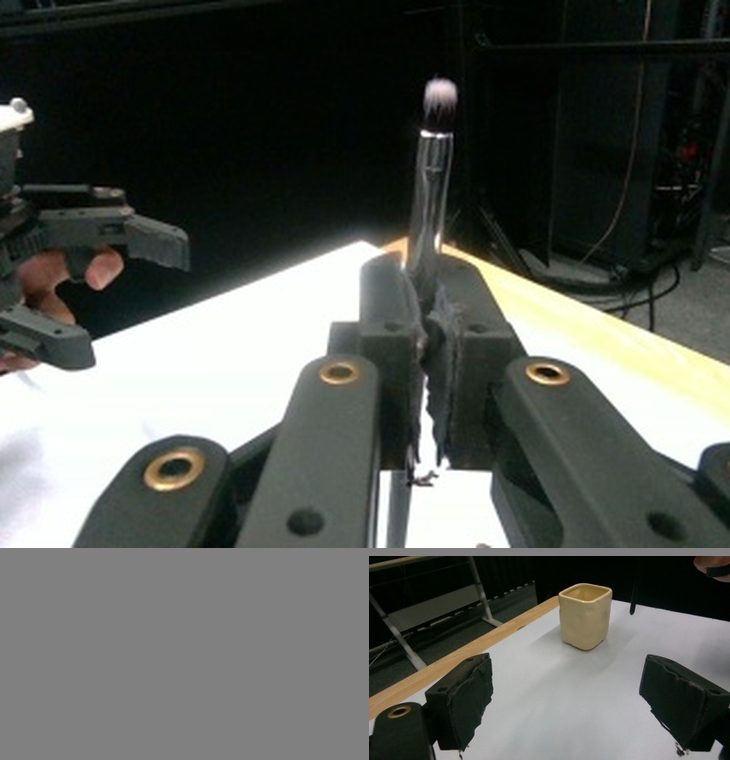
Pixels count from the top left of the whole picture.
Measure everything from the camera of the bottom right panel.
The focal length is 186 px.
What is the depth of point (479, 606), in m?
2.23
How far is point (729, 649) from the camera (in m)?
0.36
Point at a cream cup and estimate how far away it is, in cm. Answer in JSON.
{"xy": [586, 615], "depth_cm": 33.3}
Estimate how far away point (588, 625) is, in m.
0.34
